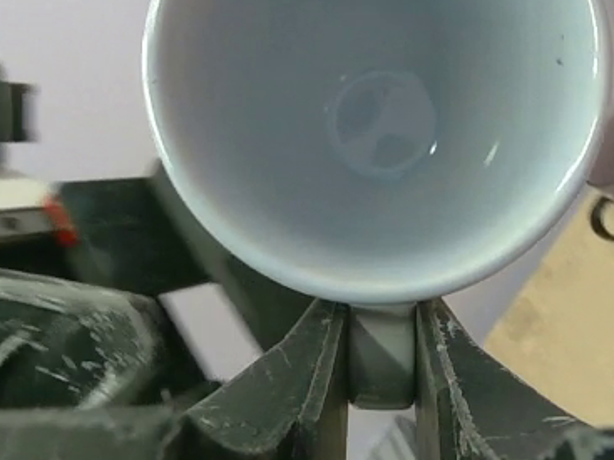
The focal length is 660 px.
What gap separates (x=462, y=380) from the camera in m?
0.089

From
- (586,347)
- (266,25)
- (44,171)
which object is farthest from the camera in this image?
(44,171)

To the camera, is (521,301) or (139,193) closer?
(139,193)

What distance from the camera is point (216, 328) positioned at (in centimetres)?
67.7

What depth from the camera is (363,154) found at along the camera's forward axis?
0.170 metres

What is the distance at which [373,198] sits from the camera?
15.9 cm

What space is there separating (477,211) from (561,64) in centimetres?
3.3

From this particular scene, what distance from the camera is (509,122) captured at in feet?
0.462

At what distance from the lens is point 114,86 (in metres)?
0.600

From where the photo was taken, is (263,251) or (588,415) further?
(588,415)

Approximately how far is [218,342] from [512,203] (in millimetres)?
583

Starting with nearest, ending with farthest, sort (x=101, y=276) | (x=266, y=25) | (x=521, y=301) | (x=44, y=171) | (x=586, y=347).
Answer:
(x=266, y=25), (x=101, y=276), (x=586, y=347), (x=44, y=171), (x=521, y=301)

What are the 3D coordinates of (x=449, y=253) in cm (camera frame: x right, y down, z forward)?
(2.7, 0.4, 12.2)

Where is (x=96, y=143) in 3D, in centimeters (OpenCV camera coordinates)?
(-18.6, -7.7, 61.1)

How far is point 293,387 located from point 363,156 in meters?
0.091

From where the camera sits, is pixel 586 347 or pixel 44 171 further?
pixel 44 171

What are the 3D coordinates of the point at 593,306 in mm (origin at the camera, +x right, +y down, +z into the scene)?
(265, 72, 584)

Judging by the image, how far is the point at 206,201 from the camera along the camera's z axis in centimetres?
12.2

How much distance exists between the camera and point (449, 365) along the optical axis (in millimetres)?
94

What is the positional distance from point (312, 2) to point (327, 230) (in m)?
0.050

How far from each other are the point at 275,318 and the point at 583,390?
1.404ft

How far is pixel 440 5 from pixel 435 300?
0.066m

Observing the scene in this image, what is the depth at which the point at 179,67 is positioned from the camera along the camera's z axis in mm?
127
